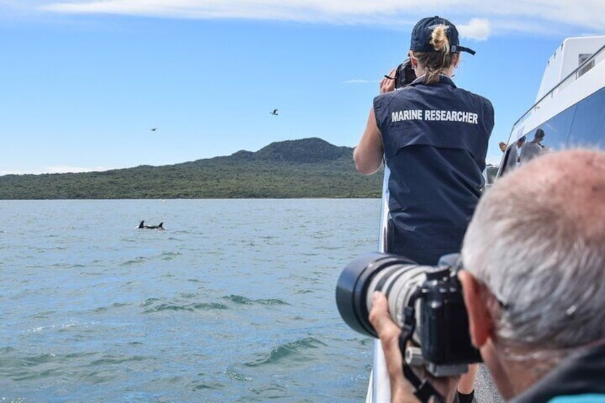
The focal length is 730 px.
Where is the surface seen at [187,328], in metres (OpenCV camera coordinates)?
(-1.97, 2.18, 12.48)

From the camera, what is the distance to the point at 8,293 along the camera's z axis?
17438 millimetres

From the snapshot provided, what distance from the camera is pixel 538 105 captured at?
655 cm

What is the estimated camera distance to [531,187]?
115cm

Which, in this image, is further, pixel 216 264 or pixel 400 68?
pixel 216 264

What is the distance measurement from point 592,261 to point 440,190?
203 centimetres

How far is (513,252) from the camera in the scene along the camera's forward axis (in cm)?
115

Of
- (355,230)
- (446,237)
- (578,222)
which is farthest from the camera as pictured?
(355,230)

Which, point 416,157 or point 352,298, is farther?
point 416,157

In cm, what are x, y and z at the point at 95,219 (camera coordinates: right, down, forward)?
(-1804, 155, 6319)

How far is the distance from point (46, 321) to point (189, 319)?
267cm

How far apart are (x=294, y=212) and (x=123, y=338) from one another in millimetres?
67655

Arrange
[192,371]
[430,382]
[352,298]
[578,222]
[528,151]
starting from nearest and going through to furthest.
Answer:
[578,222] < [430,382] < [352,298] < [528,151] < [192,371]

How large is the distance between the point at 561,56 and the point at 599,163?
7103mm

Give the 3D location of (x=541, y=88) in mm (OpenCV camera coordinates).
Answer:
(3280, -1549, 9977)

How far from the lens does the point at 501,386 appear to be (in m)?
1.37

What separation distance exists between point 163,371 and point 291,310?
513 cm

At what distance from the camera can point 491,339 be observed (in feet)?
4.25

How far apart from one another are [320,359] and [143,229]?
119ft

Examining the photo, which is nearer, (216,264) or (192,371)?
(192,371)

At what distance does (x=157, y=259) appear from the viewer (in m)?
25.8

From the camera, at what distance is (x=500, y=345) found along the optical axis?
49.8 inches

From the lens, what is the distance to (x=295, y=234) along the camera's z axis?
135 feet
